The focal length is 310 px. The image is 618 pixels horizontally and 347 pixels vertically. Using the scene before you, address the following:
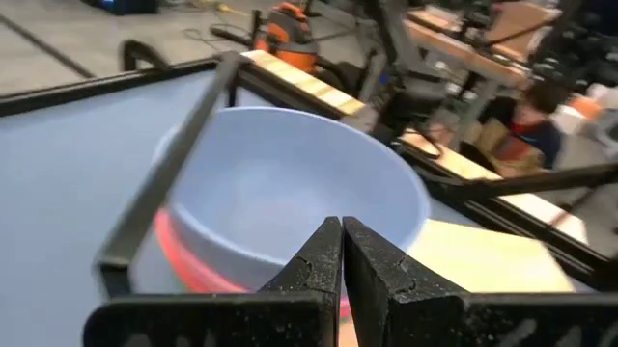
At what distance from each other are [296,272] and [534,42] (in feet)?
6.703

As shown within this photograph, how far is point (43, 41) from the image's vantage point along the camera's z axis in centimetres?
197.1

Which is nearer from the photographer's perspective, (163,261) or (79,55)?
(163,261)

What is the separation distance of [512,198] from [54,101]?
2.282 ft

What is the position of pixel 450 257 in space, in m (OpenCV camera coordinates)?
(0.147, 0.086, 0.330)

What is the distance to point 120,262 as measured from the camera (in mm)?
100

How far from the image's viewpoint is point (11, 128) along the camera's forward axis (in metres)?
0.371

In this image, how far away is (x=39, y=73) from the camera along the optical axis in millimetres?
1707

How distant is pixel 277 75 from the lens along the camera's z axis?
2.123 ft

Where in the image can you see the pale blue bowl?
[291,183]

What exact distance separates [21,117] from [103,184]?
0.165 m

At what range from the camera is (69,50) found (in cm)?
197.2

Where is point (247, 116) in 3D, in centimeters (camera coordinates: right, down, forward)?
(-4.5, -4.3, 22.1)

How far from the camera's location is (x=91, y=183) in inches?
13.36

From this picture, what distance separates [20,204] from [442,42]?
1.710m

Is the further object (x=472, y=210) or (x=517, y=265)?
(x=472, y=210)

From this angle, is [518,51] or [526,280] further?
[518,51]

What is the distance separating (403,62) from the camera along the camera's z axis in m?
0.449
